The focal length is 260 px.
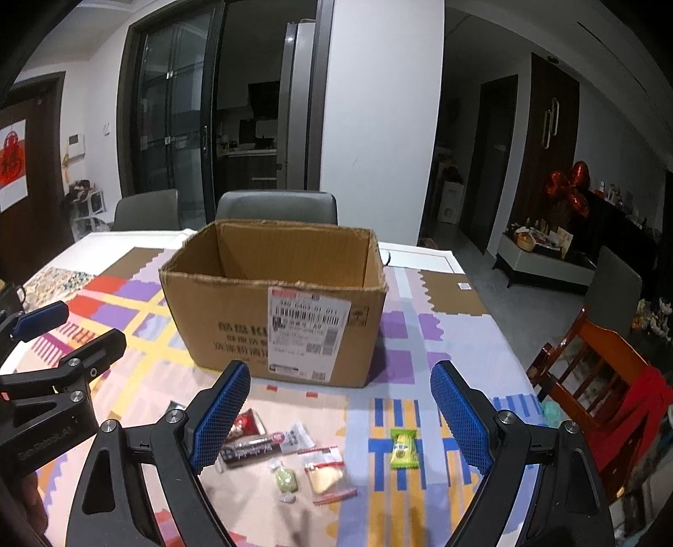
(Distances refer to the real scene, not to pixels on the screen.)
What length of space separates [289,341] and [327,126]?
1.28 metres

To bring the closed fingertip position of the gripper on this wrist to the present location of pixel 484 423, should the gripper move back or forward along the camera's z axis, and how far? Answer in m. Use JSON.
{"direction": "back", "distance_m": 0.064}

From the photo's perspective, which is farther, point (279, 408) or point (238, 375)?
point (279, 408)

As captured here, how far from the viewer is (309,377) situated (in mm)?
297

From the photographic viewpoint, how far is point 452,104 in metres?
2.87

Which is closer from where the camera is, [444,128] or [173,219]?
[173,219]

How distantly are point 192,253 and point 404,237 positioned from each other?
4.425 feet

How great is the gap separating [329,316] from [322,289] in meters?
0.03

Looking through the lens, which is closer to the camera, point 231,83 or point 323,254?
point 323,254

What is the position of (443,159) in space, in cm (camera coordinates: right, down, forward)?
(151.2, -191.5, 325.4)

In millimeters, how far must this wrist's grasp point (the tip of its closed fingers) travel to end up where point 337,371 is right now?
167

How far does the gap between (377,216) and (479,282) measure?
4.122 feet

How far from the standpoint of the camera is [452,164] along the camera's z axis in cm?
316.0

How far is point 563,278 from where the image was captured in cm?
187.0

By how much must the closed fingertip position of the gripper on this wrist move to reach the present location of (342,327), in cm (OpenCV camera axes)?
(0.0, 0.0, 11.6)

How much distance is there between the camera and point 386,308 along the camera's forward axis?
1.486ft

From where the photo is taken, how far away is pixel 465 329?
415 millimetres

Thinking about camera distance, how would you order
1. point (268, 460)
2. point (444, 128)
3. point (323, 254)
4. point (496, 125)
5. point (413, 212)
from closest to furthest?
1. point (268, 460)
2. point (323, 254)
3. point (413, 212)
4. point (496, 125)
5. point (444, 128)

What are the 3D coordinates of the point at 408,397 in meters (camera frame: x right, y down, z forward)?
(0.086, 0.137, 0.301)

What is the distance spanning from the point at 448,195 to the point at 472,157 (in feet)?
2.13

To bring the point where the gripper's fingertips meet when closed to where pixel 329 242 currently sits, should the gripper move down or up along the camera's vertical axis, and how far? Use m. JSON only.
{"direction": "up", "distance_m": 0.101}

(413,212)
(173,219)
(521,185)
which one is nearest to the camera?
(173,219)

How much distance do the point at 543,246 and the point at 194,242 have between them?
2494 millimetres

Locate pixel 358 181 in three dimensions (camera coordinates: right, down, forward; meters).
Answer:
(0.098, -0.589, 1.323)

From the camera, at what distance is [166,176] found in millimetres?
1430

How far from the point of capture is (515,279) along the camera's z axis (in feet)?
6.70

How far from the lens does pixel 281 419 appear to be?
0.26m
